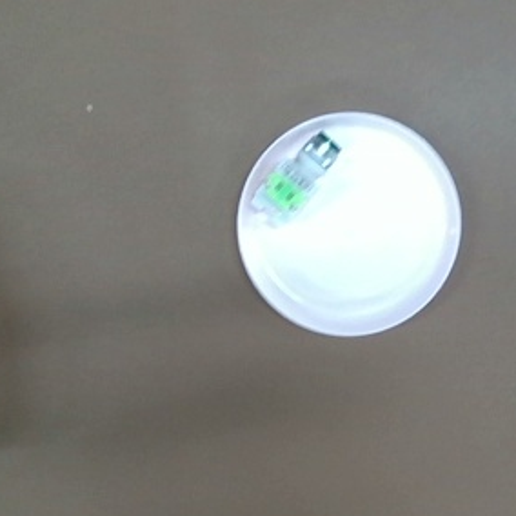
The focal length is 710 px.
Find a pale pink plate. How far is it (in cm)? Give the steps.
Location: (380, 255)
Endpoints: (237, 225), (462, 225)
Span in the image = 462 − 237 = 225 px
Actual span ≈ 18.8 cm
Depth = focal length × actual span / span in the image = 710 × 18.8 / 225 = 59.3 cm
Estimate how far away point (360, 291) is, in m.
0.606
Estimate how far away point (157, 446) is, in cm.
63.4
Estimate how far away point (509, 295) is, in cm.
60.6
